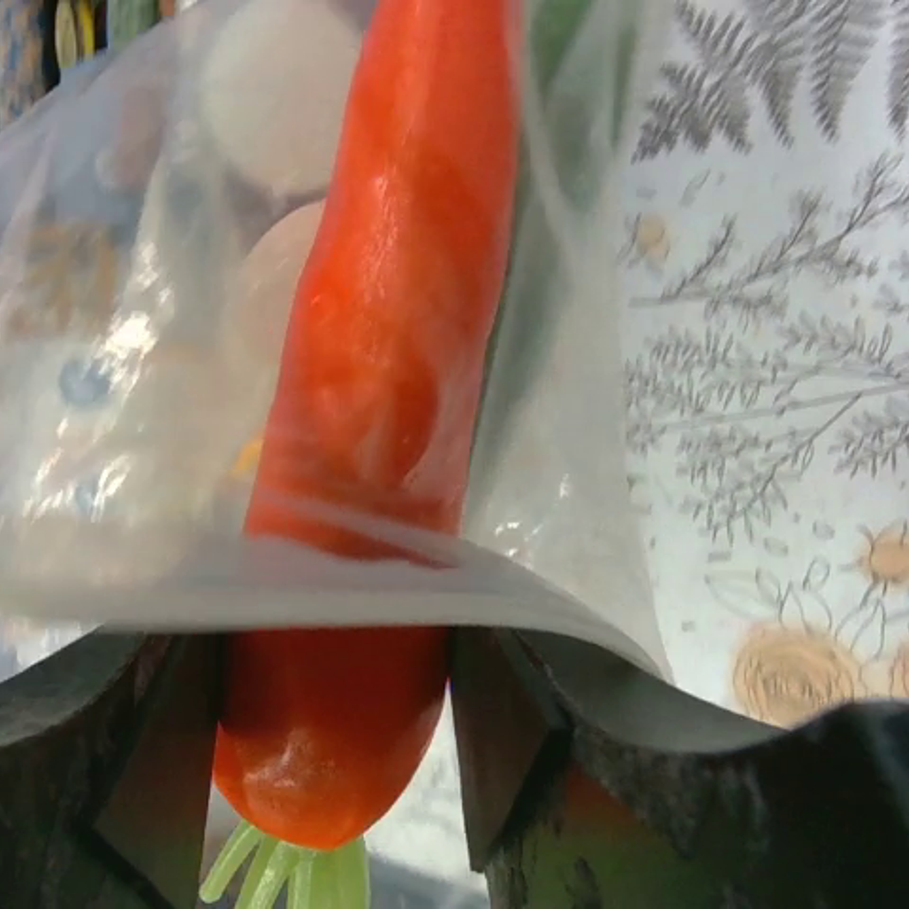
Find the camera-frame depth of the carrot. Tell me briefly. 11.9 centimeters or so.
